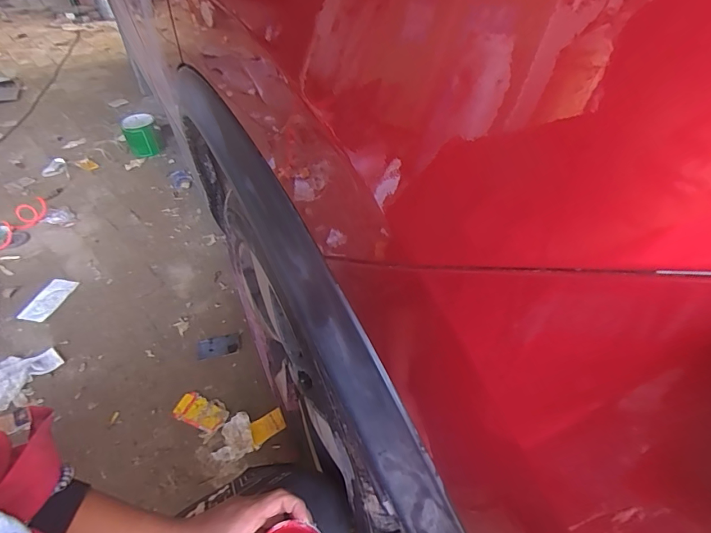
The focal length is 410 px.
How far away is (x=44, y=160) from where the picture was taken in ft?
6.439

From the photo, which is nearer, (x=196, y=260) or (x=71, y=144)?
(x=196, y=260)

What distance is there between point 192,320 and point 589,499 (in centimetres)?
112.7

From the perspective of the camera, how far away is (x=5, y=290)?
52.35 inches

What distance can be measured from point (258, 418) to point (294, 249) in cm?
82.7

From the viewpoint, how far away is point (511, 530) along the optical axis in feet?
1.457

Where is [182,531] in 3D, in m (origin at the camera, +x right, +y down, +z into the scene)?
(-0.182, 0.278, 0.431)

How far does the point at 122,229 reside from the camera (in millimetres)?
1607

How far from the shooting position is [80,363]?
1.140 metres

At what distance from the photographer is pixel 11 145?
2133 mm

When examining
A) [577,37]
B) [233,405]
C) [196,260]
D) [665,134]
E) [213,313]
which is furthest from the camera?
[196,260]

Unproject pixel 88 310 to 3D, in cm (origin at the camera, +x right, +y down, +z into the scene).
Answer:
(-84.6, 14.0, 130.0)

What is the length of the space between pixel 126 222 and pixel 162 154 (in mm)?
506

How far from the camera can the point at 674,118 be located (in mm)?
216

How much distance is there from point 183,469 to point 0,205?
1.505 m

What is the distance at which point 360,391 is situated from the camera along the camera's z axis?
29.0 centimetres

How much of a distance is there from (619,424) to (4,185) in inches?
91.77

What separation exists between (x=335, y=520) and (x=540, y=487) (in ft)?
0.866

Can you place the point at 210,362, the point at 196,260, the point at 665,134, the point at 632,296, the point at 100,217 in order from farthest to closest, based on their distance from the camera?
the point at 100,217 → the point at 196,260 → the point at 210,362 → the point at 632,296 → the point at 665,134

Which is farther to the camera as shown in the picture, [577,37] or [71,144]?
[71,144]

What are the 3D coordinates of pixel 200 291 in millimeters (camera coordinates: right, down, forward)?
(-509, 82, 1350)

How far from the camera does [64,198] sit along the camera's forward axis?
1731 mm
